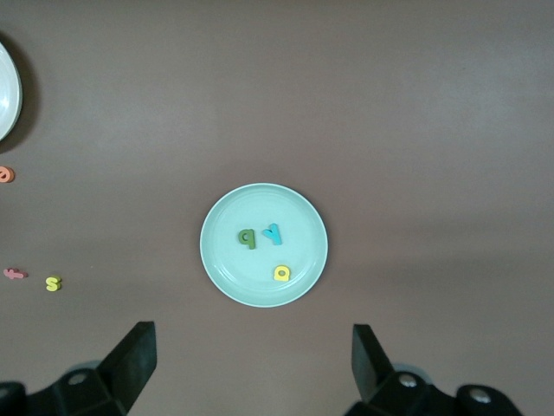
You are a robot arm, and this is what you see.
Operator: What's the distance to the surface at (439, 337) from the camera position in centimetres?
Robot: 56.0 cm
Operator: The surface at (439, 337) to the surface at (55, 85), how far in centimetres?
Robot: 74.4 cm
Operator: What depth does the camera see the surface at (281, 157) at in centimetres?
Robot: 52.4 cm
